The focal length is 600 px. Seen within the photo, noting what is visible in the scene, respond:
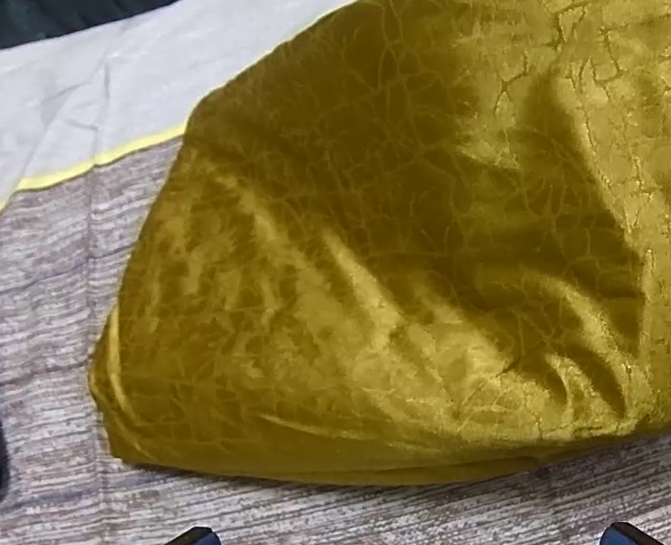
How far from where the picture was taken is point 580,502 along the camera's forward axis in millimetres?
266

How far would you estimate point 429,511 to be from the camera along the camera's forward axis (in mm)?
280

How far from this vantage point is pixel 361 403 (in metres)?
0.242

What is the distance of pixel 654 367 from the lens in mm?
188

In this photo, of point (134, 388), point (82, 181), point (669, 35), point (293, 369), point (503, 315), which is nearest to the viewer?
point (669, 35)

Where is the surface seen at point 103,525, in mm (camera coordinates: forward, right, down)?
(305, -139, 138)

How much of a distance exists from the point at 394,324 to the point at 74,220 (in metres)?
0.274

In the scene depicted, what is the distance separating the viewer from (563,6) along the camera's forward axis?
0.610 ft

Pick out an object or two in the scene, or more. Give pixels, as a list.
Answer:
- gold cloth [550,227]

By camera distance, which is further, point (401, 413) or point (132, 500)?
point (132, 500)

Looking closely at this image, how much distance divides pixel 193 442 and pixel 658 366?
8.49 inches

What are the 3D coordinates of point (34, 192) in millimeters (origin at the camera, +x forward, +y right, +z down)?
(423, -233, -70)

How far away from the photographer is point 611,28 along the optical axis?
0.181 meters

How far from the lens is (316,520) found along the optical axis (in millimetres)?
288

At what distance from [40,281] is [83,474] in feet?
0.478

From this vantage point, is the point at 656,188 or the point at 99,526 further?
the point at 99,526

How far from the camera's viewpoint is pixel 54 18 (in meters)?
0.860

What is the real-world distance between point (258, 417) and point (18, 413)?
193 mm
